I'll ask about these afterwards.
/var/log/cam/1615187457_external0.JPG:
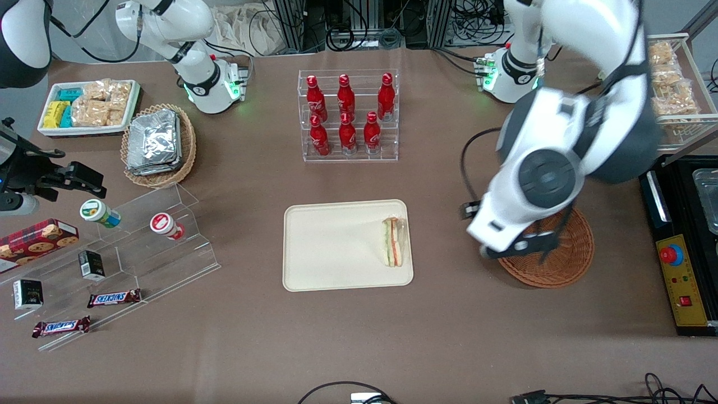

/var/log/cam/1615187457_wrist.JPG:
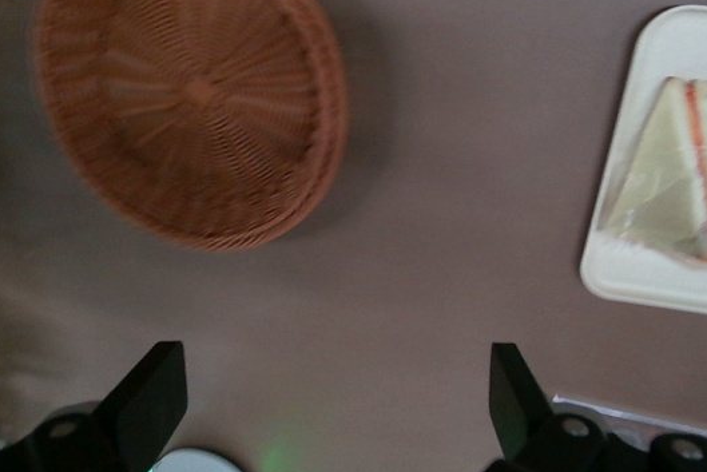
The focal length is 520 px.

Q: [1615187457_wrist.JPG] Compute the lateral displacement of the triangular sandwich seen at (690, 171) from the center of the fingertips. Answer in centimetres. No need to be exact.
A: 28 cm right
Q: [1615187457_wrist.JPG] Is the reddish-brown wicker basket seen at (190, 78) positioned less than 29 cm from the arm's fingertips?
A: no
